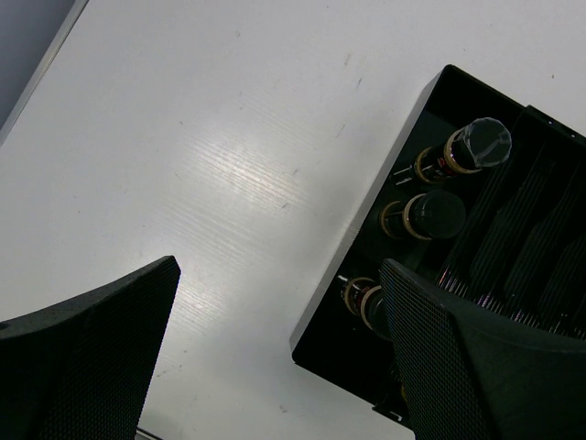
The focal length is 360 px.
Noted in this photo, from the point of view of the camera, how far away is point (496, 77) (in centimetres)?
39.6

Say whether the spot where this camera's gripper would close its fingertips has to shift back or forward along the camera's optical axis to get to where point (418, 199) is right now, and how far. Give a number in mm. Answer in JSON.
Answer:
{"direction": "forward", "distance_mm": 139}

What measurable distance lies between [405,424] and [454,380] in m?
0.295

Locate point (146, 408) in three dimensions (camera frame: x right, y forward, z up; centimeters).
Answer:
(-14.8, 36.4, -19.1)

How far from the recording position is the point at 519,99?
15.62 inches

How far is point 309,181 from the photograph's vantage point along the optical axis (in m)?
0.381

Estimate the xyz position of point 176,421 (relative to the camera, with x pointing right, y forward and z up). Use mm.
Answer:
(-119, 365, -205)

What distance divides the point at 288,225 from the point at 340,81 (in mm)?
166

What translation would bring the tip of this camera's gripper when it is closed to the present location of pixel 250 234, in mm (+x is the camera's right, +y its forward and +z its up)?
(-37, 226, 5)

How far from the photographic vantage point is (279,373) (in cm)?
37.2

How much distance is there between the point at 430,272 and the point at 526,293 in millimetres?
108

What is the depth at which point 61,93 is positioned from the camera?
1.218ft

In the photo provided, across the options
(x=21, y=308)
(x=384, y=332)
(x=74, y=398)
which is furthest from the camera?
(x=21, y=308)

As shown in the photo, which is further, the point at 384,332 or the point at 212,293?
the point at 212,293

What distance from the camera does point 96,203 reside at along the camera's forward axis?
369 mm

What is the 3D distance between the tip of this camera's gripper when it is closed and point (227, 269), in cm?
23.4

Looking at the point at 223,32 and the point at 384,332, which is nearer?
the point at 384,332

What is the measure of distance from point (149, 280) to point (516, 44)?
46.5 cm

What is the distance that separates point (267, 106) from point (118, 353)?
32.4 centimetres

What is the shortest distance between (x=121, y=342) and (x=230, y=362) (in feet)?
0.949

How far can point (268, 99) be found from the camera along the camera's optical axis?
38.2cm

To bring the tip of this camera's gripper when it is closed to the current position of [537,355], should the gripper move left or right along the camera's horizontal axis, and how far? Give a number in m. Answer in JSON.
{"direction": "right", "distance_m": 0.044}

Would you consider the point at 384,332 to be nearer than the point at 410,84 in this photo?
Yes

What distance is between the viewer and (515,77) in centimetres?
39.7

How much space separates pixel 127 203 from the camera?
37.0 centimetres

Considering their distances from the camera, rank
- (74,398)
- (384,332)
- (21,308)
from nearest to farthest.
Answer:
(74,398) → (384,332) → (21,308)

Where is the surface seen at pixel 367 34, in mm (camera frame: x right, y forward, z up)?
(83, 390, 206)
